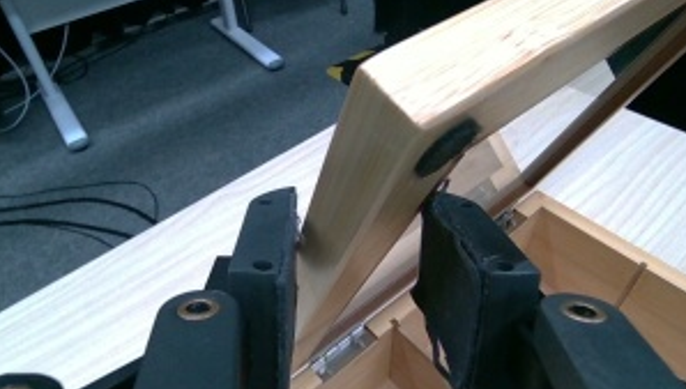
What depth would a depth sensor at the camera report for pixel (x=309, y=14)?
92.1 inches.

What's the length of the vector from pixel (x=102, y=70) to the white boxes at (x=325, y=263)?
No white boxes in view.

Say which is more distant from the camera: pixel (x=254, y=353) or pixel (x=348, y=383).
Pixel (x=348, y=383).

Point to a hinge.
(x=344, y=346)

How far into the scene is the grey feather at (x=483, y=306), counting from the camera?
Not in the image.

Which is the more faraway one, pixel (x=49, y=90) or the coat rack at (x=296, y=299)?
No coat rack in this image.

